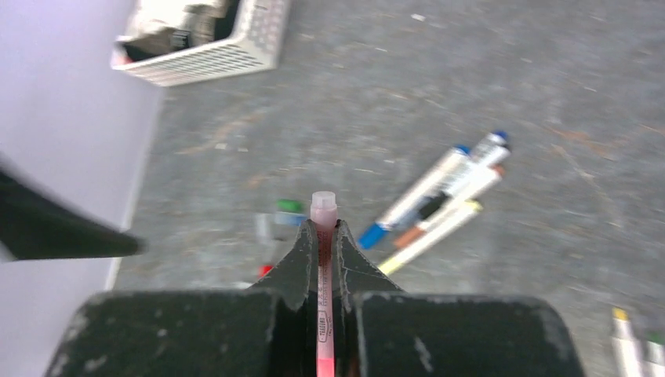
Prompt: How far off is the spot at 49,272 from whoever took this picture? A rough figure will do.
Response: The spot at 49,272 appears at a camera distance of 56 centimeters.

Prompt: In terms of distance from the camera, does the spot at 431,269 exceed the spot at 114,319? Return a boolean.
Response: true

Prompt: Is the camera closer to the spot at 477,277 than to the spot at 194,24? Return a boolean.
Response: true

